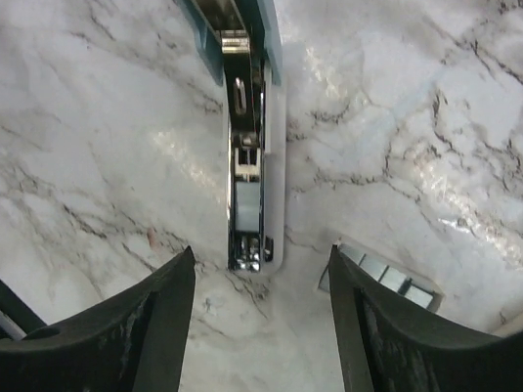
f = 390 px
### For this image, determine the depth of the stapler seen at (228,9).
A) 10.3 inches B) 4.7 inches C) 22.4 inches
B

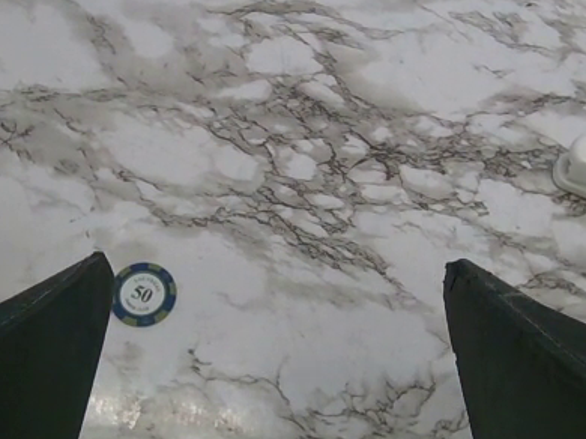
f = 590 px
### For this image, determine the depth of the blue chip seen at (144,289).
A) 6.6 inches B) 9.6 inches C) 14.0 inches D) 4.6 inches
C

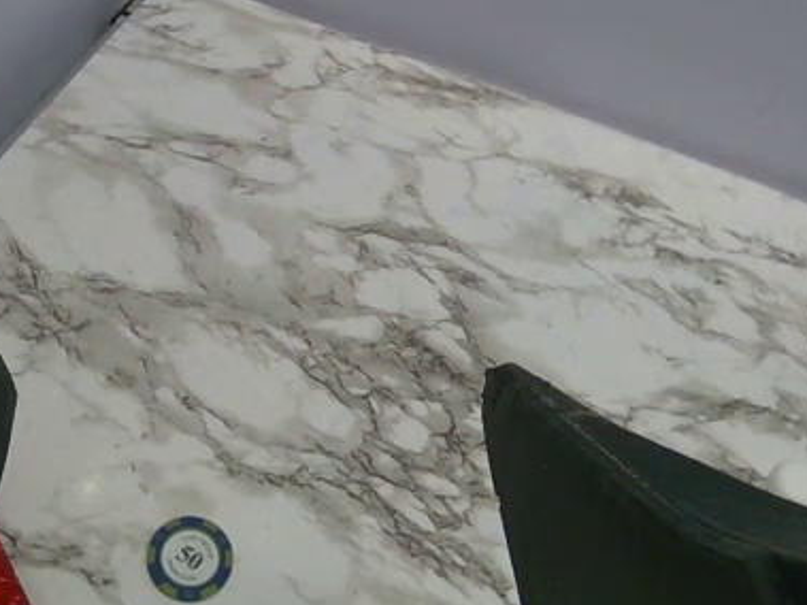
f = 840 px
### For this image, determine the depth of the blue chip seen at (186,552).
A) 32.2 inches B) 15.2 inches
B

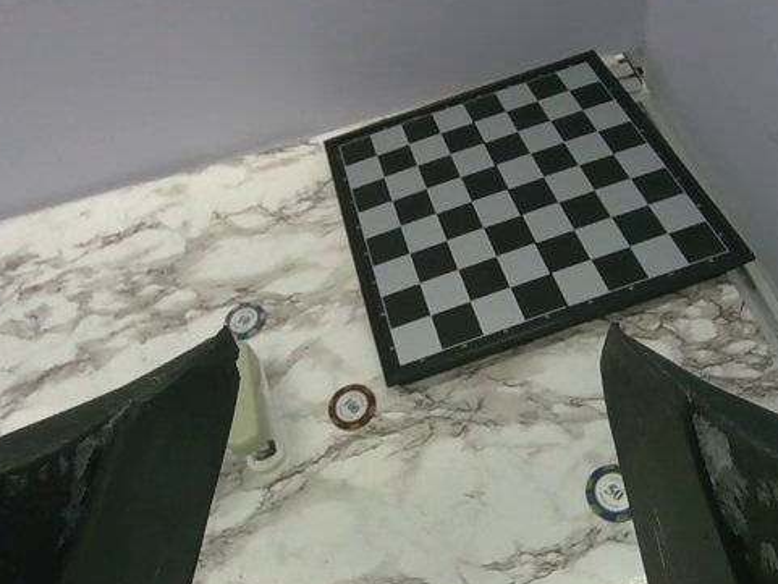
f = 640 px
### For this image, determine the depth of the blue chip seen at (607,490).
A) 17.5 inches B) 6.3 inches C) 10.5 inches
A

